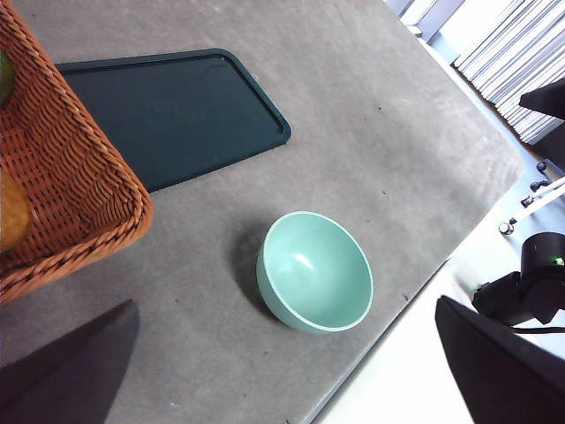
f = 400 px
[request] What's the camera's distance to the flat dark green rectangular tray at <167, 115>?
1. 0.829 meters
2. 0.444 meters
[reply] 2
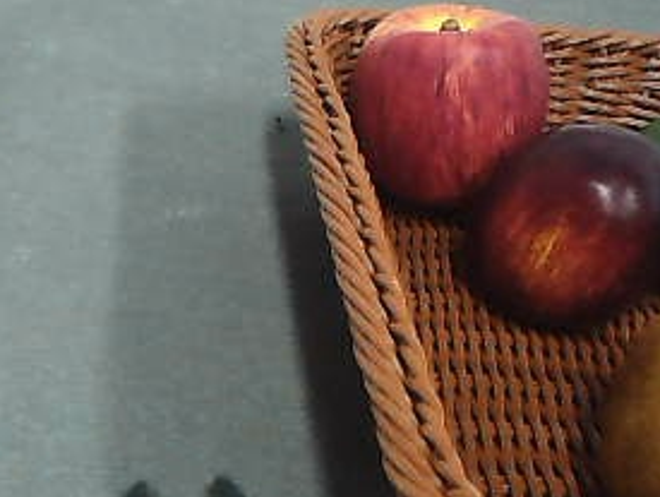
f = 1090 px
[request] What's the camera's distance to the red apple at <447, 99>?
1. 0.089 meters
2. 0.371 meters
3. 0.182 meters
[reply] 2
